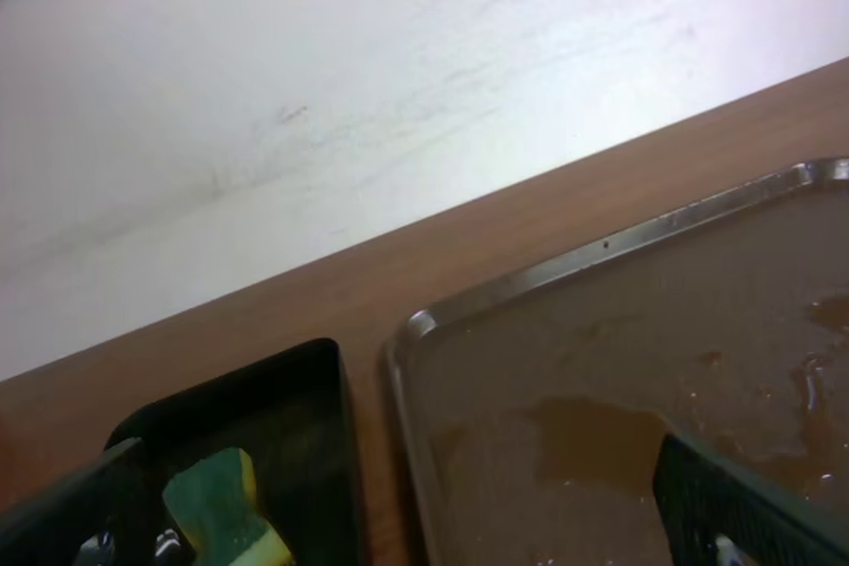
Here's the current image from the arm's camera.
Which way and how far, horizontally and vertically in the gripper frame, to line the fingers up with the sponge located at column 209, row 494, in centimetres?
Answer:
Left: 12.1cm and down: 17.8cm.
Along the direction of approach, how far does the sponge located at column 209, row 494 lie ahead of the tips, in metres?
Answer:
Around 0.149m.
